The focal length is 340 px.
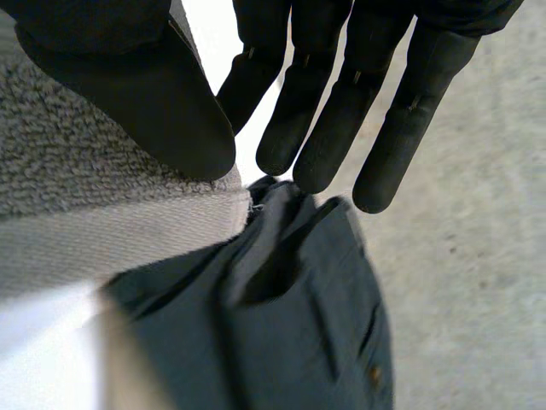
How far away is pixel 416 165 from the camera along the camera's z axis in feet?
1.71

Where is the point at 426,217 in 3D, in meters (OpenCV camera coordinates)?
(0.252, 0.024, 0.537)

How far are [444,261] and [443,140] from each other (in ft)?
0.65

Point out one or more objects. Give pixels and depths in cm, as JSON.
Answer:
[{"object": "dark garment", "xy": [290, 325], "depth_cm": 14.0}]

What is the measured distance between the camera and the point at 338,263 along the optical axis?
0.24m

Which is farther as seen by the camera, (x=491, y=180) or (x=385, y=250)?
(x=385, y=250)

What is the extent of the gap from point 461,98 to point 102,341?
0.52 m

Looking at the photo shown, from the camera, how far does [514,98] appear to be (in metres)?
0.45

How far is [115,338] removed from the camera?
0.18m

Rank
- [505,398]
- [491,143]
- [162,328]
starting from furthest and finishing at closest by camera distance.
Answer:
[505,398] > [491,143] > [162,328]

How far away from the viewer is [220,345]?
15.2 centimetres

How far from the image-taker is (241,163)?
14.69 inches

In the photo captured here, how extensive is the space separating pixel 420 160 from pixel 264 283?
0.42m

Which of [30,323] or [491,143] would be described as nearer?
[30,323]

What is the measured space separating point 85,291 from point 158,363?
0.07m

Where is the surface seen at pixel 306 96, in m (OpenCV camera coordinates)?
(0.015, -0.042, 0.134)

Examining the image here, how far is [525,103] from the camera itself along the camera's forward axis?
450 millimetres

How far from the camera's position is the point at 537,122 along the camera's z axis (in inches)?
17.78
